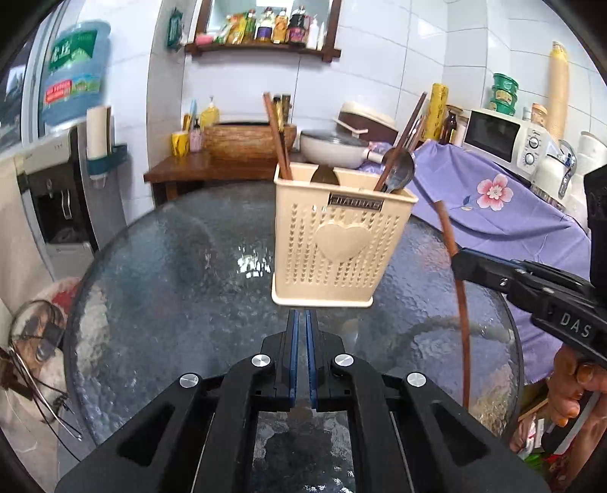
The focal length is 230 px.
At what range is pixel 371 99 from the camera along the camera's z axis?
1.051 m

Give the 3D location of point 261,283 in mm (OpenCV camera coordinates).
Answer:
(-58, 40, 316)

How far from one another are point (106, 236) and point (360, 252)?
3.073 ft

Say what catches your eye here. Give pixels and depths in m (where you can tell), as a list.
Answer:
- table [171,266]: 0.317 m
- purple floral cloth [501,205]

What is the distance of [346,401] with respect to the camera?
66 millimetres

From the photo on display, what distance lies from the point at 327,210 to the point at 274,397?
0.567 feet

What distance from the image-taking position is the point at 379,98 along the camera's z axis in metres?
1.048

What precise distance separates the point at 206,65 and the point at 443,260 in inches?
51.38

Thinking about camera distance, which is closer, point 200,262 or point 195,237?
point 200,262

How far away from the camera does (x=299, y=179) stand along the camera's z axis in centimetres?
26.1

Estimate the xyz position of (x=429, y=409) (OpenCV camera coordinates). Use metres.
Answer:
(0.036, 0.044, 0.048)

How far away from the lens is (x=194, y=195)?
535 millimetres

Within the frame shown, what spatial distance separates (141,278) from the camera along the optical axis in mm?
283

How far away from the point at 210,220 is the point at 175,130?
0.846 m

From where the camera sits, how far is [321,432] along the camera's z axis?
0.539 ft

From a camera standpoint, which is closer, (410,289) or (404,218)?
(404,218)

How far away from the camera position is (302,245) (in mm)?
235

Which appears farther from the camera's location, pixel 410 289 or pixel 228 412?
pixel 410 289
